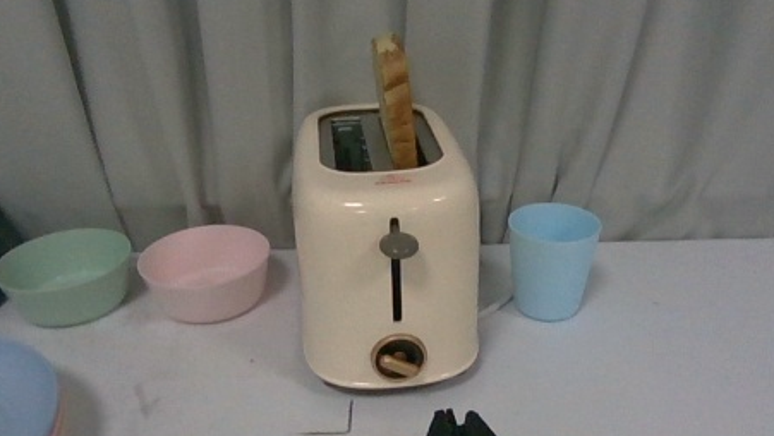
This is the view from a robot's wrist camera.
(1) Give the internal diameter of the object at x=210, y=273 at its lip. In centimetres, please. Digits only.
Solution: 10.7
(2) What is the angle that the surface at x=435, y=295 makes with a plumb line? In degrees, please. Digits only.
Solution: 3
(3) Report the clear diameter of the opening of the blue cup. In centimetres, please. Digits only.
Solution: 6.9
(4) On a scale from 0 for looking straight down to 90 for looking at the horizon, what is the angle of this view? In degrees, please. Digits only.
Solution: 64
